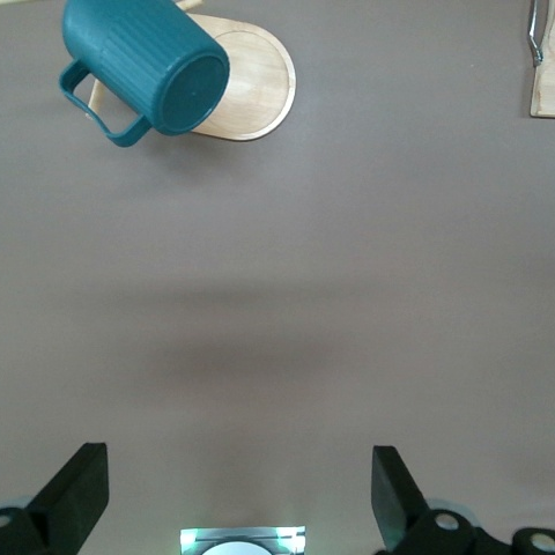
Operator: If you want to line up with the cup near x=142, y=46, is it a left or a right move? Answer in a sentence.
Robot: Measured against the claw, the cup near x=142, y=46 lies left.
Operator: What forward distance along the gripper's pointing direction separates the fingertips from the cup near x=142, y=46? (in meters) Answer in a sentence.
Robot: Measured along the approach axis, the fingertips are short of the cup near x=142, y=46 by 0.151 meters.
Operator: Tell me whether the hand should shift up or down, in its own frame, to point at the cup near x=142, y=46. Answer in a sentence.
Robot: In the gripper's own frame, the vertical direction toward the cup near x=142, y=46 is up.
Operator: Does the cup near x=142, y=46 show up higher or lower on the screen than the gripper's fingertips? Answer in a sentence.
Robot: The cup near x=142, y=46 is higher in the shot.
